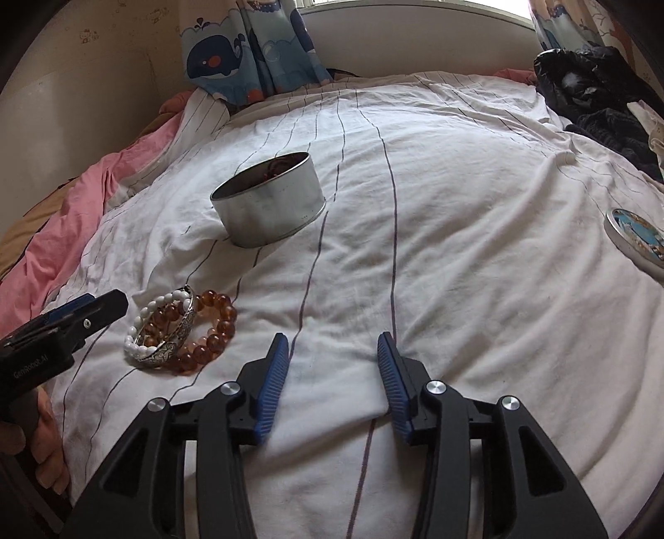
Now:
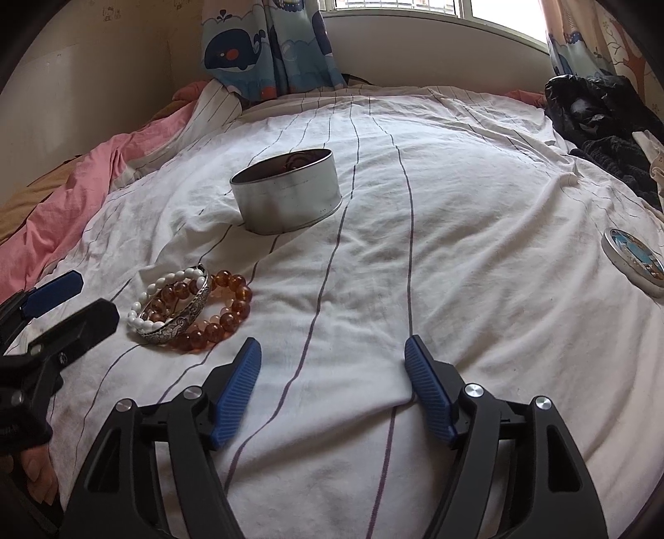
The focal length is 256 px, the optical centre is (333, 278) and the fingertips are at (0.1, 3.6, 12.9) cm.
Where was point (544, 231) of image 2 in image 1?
[540, 219]
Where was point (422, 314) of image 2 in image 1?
[405, 322]
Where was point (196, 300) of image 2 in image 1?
[183, 324]
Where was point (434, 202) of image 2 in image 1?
[418, 198]
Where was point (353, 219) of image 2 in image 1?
[334, 223]
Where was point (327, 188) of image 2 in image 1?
[306, 194]
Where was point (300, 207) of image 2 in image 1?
[281, 216]
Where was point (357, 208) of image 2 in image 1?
[339, 212]
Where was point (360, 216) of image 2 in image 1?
[342, 219]
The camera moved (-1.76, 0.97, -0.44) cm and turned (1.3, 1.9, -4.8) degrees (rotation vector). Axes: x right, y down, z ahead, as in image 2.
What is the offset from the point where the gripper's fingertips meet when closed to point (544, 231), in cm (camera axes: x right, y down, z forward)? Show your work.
In image 1: (540, 219)
Lens distortion: too large to triangulate
Depth by eye ≈ 15.5 cm
Right of the camera ≈ 17.5 cm
Down from the camera ≈ -3.9 cm
From the fingertips = (right, down, depth) − fingertips = (17.5, -3.9, 15.5) − (0.1, 3.6, 12.9) = (17.4, -7.5, 2.6) cm
Would closing now pinch that exact spot? no
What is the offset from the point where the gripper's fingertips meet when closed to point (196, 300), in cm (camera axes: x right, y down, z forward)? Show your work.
In image 1: (183, 324)
Lens distortion: too large to triangulate
Depth by eye ≈ 13.9 cm
Right of the camera ≈ -8.2 cm
Down from the camera ≈ 1.3 cm
From the fingertips = (right, down, depth) − fingertips = (-8.2, 1.3, 13.9) − (0.1, 3.6, 12.9) = (-8.3, -2.3, 1.0) cm
Would closing now pinch that exact spot? no
